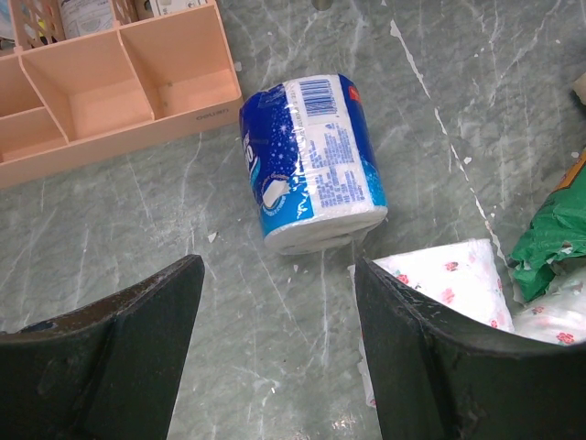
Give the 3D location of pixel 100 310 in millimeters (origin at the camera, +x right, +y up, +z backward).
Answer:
(-48, -22, -88)

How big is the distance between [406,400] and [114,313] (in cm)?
7.2

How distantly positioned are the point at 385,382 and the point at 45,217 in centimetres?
37.0

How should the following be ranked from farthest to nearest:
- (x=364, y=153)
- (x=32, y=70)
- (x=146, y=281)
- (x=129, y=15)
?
(x=129, y=15), (x=32, y=70), (x=364, y=153), (x=146, y=281)

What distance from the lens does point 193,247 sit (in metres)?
0.34

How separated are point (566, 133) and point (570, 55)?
92 mm

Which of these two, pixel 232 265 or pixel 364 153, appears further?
pixel 232 265

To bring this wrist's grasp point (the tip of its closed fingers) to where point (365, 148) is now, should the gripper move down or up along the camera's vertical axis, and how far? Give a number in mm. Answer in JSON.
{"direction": "up", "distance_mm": 73}

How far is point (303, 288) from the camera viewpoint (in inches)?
13.32

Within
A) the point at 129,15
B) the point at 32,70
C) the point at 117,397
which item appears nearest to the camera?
the point at 117,397

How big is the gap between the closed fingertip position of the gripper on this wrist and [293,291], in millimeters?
194

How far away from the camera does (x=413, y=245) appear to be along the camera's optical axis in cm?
34.6

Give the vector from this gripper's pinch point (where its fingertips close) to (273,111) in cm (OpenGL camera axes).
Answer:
(-1.5, 10.0, -11.2)

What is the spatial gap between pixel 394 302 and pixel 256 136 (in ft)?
0.66

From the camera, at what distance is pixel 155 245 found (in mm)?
345

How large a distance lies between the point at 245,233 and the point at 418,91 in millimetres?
234

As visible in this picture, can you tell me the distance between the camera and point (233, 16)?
39.2 centimetres

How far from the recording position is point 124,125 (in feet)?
1.11

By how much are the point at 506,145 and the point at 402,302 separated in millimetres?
348

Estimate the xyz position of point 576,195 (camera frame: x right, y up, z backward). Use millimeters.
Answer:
(232, 22, -289)

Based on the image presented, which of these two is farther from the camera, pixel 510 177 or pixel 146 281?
pixel 510 177

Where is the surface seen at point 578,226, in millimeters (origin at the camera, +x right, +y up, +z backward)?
(225, -3, -279)

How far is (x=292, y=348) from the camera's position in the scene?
32.8cm

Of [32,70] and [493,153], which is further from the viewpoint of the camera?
[493,153]

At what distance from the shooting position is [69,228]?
1.139 ft

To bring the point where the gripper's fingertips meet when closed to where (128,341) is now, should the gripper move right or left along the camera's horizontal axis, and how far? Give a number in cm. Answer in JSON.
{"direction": "left", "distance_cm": 4.0}

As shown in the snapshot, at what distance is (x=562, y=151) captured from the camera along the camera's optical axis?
365 mm
